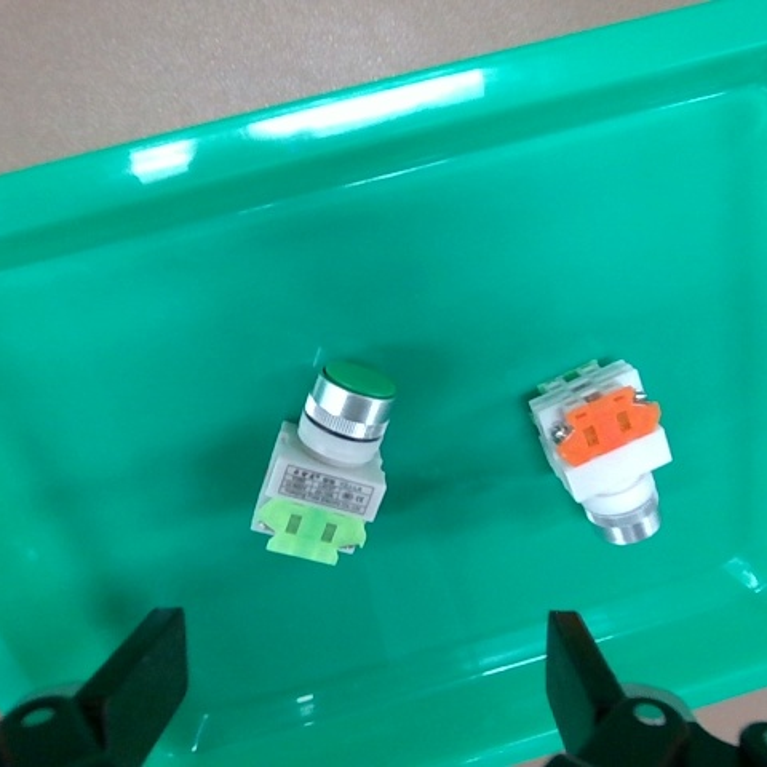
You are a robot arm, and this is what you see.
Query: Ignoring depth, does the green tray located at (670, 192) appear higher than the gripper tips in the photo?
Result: yes
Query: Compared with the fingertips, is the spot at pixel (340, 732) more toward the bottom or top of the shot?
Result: bottom
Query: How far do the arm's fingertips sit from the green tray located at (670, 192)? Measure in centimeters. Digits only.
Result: 16.9
